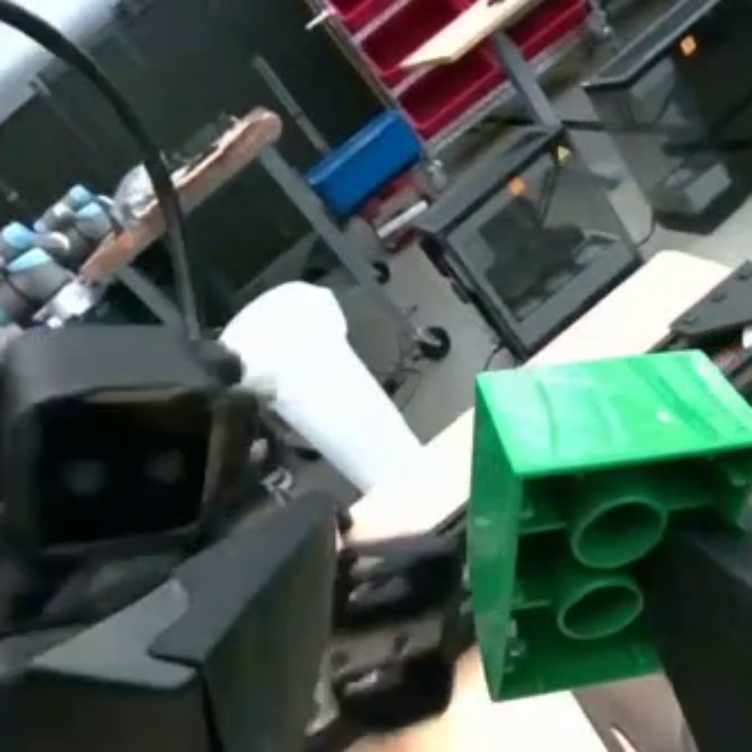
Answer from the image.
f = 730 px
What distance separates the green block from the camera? It's about 3.6 inches away.
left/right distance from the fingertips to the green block About 0.5 inches to the right.
